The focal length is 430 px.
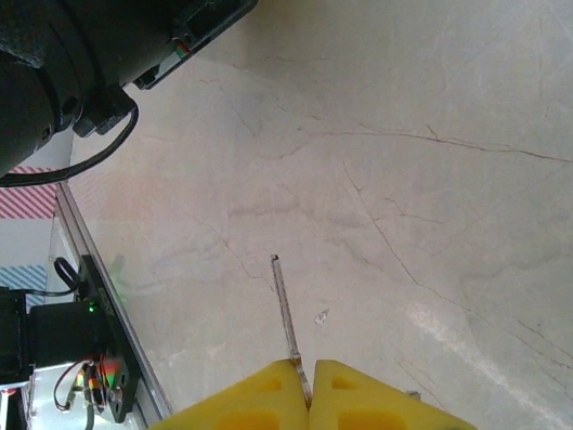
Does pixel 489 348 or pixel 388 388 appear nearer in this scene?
pixel 388 388

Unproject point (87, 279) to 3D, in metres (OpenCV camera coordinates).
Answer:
(-0.224, 0.073, 0.482)

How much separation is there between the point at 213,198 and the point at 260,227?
55 mm

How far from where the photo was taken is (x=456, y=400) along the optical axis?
0.450ft

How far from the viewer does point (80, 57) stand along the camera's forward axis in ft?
0.434

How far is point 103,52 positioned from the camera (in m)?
0.139

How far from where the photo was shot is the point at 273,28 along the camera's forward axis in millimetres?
224

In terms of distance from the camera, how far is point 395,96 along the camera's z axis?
16.0 centimetres

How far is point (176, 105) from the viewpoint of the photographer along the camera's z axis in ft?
1.050

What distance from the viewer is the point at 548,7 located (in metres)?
0.118

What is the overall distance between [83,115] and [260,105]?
0.338 feet

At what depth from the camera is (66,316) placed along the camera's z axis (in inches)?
16.10

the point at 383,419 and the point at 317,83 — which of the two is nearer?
the point at 383,419

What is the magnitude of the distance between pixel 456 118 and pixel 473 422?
0.099 m

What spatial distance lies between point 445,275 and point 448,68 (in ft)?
0.230

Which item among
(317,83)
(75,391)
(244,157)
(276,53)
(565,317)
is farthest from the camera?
(75,391)

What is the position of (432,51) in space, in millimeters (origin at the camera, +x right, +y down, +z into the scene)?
(51, -57, 148)

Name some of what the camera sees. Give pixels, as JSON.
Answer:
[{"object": "key", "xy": [285, 316]}]
